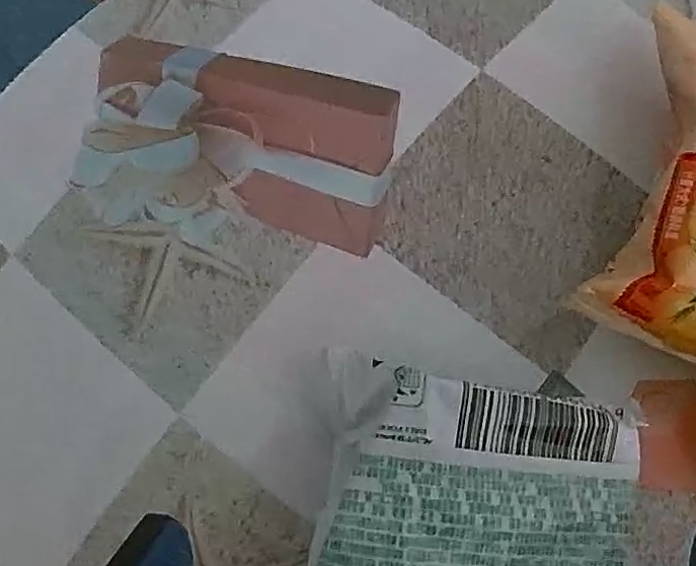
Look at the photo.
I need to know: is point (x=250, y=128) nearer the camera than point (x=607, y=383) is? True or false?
false
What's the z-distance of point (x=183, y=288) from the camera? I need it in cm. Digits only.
15.1
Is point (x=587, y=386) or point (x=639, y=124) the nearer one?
point (x=587, y=386)
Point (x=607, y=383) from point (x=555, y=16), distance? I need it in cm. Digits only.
11.7
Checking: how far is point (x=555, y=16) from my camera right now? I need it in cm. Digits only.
17.8
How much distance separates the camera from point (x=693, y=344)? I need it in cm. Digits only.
12.2
